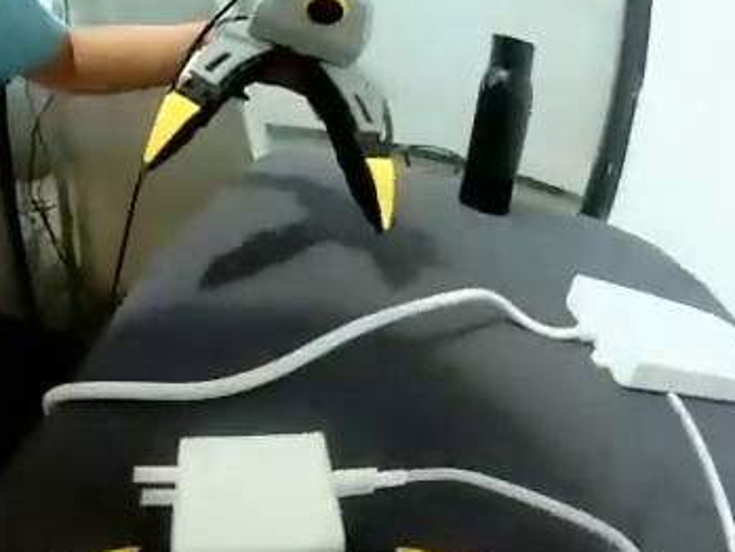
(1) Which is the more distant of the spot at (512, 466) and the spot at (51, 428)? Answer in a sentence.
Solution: My answer is the spot at (512, 466).
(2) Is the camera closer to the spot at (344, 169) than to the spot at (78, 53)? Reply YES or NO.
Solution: YES
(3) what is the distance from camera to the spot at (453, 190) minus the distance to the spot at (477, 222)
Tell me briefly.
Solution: 0.105 metres farther.
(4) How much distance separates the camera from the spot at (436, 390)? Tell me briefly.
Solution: 0.206 metres, roughly.
